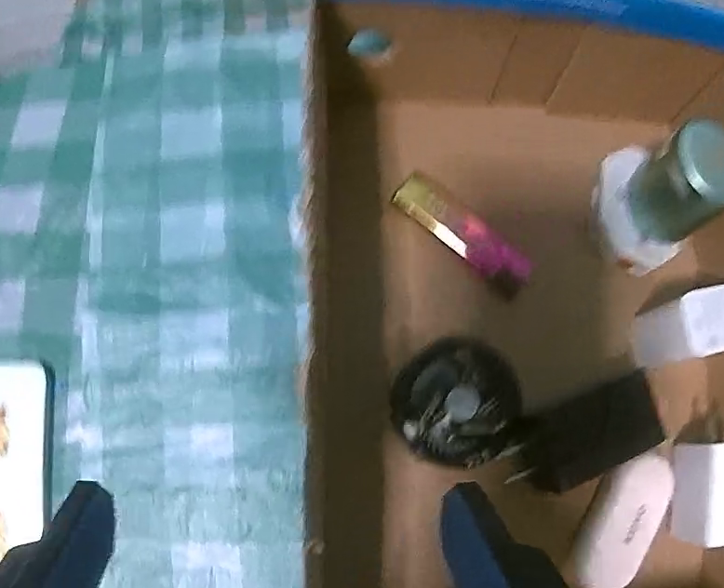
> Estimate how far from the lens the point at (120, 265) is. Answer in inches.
11.1 inches
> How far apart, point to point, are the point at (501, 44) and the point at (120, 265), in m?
0.225 meters
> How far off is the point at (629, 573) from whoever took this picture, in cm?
23.0 centimeters
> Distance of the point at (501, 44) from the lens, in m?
0.254 meters
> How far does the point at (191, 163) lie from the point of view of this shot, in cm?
29.8 centimeters
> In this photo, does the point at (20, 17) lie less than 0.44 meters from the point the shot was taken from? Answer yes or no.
No
